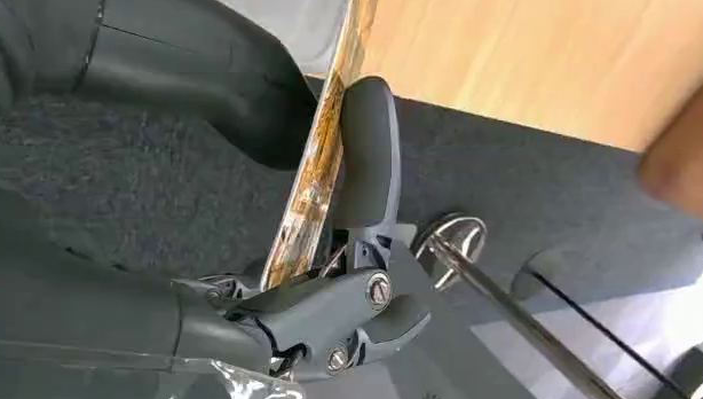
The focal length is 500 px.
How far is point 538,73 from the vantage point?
352 millimetres

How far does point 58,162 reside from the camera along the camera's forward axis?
0.910 m

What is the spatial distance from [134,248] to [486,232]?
119.4 cm

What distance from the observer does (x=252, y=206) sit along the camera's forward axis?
1.226 m

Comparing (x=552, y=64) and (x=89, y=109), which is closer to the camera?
(x=552, y=64)

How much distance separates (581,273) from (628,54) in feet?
7.751

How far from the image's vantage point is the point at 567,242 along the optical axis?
2.256 m

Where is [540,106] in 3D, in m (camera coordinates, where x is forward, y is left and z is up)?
(0.373, -0.140, 0.070)

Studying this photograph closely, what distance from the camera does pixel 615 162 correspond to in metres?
2.093

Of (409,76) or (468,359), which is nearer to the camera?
(409,76)

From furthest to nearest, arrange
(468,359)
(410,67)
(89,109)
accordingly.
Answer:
(468,359)
(89,109)
(410,67)

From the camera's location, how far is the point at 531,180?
1.833 metres

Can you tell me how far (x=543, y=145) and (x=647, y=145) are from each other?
1319mm

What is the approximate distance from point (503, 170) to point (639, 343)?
2.818 meters

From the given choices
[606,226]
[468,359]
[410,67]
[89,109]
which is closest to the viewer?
[410,67]

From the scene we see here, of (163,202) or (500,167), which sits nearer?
(163,202)

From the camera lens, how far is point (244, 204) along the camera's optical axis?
1206 millimetres

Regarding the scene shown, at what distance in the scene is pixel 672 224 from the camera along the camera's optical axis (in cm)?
280.1

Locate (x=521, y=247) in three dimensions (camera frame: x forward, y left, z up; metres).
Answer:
(2.061, -0.690, -0.193)

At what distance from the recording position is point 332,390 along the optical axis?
189.8 cm

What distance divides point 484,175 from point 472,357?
0.653 metres

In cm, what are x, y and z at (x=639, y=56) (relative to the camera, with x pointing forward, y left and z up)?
(40.3, -23.0, 11.5)

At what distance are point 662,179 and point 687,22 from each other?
143mm
